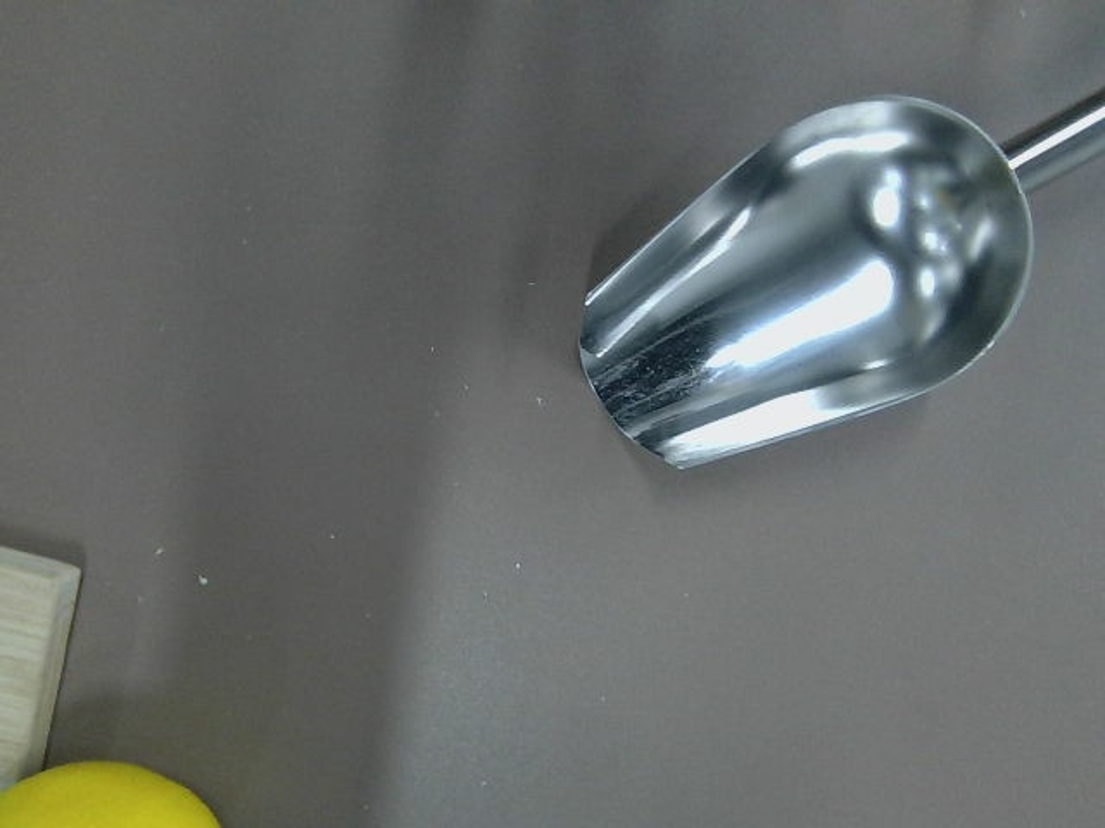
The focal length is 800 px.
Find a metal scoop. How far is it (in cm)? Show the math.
Pixel: (850, 268)
Endpoints: (580, 350), (1025, 202)
Span in the image = sqrt((1025 - 580)^2 + (350 - 202)^2) = 469 px
Actual span ≈ 15.4 cm
Depth = focal length * actual span / span in the image = 800 * 15.4 / 469 = 26.3 cm
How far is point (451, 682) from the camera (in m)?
0.30
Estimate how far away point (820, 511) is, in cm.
30.1
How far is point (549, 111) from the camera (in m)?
0.29
